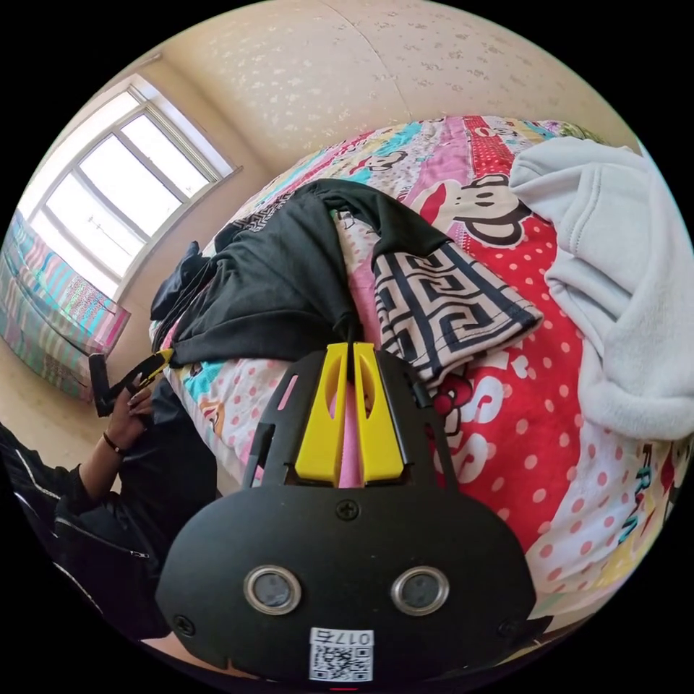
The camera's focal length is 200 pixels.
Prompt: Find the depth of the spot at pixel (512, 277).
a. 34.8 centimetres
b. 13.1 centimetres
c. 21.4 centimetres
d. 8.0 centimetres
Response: b

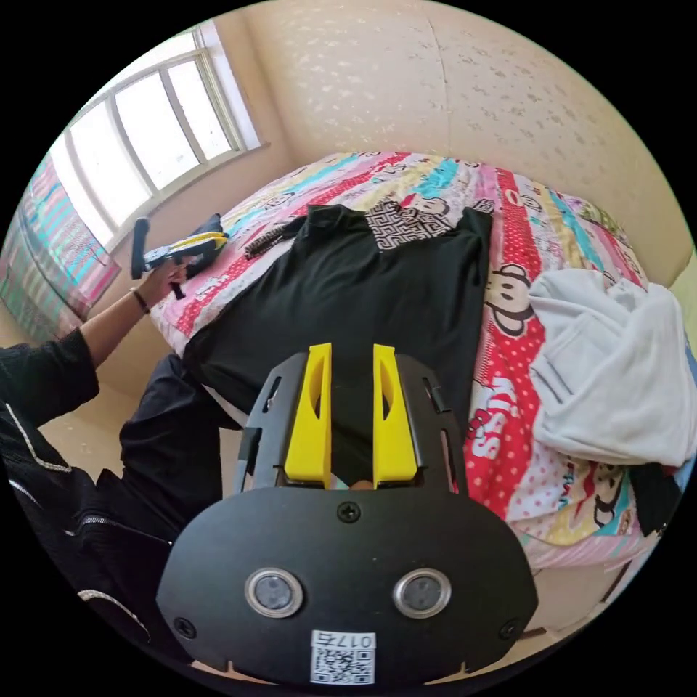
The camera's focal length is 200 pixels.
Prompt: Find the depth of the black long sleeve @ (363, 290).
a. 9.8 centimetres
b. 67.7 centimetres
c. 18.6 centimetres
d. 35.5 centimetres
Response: d

